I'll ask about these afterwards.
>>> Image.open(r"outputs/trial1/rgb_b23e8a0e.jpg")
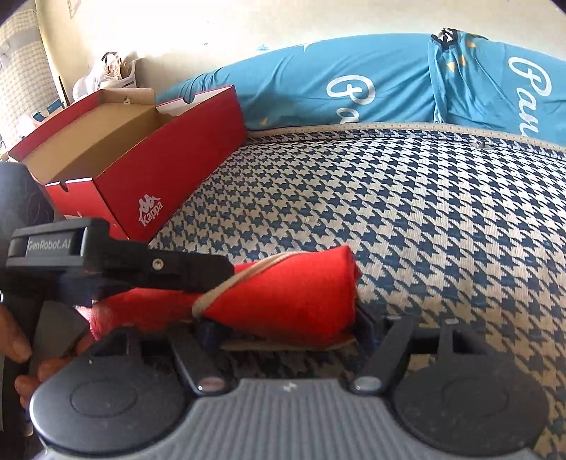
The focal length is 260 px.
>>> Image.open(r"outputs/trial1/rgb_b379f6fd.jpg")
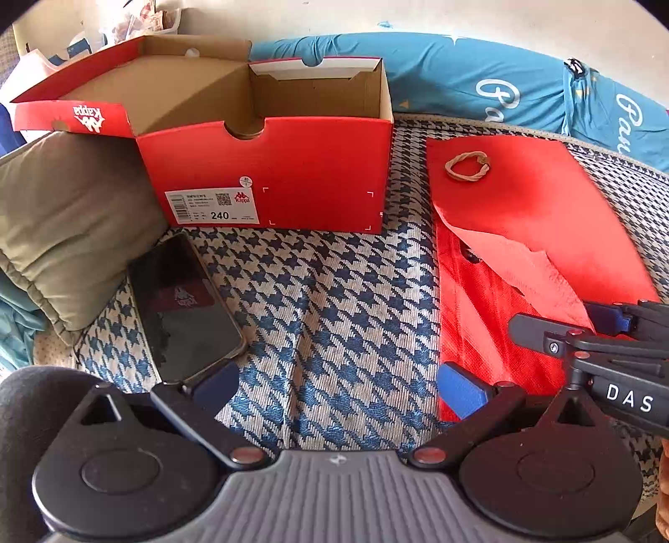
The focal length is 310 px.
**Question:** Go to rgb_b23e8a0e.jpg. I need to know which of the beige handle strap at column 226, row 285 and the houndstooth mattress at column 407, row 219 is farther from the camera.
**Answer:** The houndstooth mattress.

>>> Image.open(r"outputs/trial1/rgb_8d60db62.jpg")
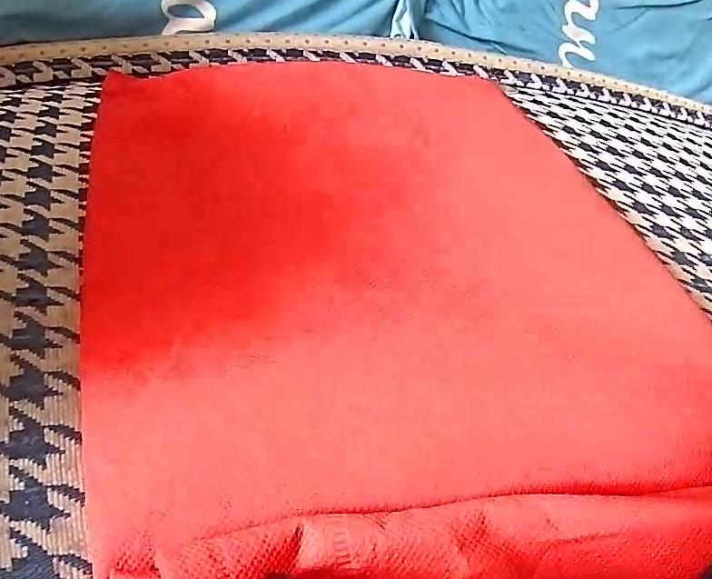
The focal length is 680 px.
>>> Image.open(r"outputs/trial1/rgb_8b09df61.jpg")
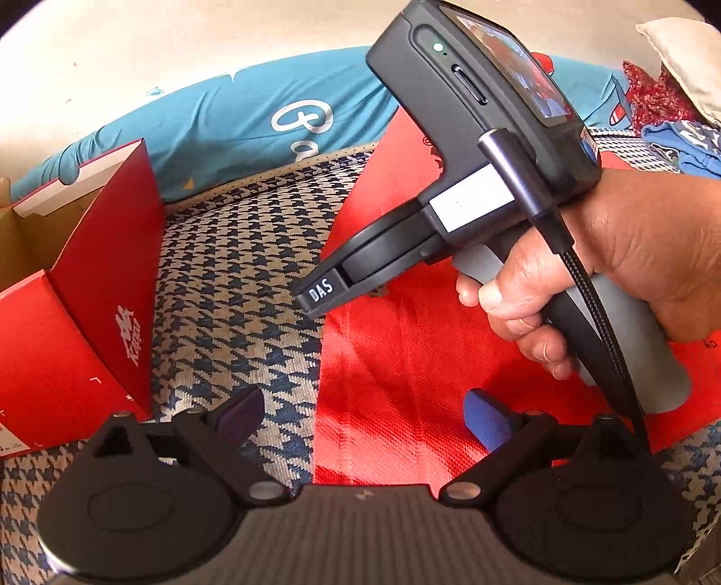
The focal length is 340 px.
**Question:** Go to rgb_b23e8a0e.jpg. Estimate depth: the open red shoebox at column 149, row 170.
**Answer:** 11.6 in.

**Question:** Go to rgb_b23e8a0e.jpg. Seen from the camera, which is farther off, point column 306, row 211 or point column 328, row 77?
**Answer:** Point column 328, row 77.

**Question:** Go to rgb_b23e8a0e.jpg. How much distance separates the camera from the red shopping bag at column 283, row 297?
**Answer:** 4.6 in.

